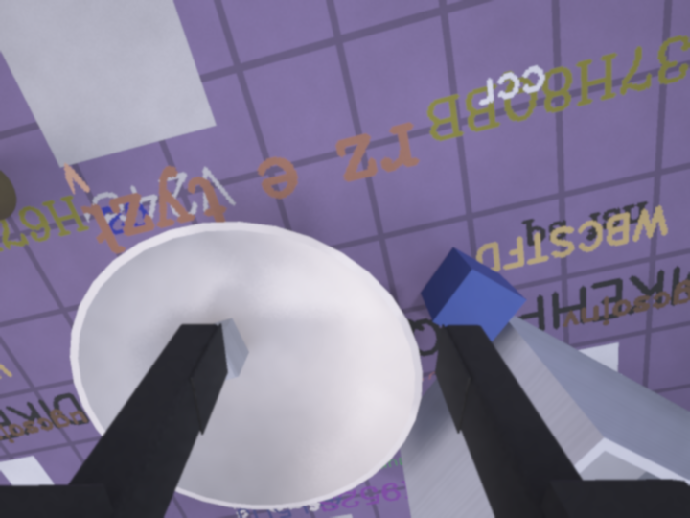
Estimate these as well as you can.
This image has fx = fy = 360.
Depth estimate for the cube at pixel (471, 294), please. (in centimeters)
15.2 cm
please estimate depth for the bowl at pixel (297, 372)
(in centimeters)
19.7 cm
How much distance separates the camera from the bin at pixel (571, 411) in centimeters?
12.1 cm
Need depth of point (144, 62) from the camera. (in centimeters)
14.7 cm
Find the depth of point (553, 401). (in centimeters)
12.9 cm
